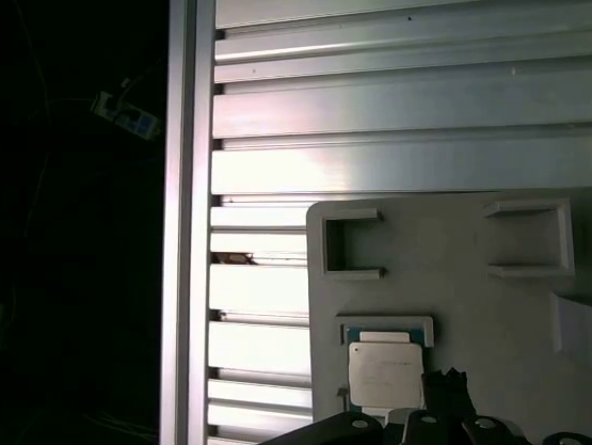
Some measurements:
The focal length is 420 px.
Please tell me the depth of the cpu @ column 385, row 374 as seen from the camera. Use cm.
23.6 centimetres.
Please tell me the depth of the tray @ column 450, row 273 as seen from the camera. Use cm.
24.1 centimetres.
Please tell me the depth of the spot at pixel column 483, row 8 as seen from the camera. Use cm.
24.8 centimetres.
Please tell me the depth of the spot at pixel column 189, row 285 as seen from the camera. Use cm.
29.1 centimetres.
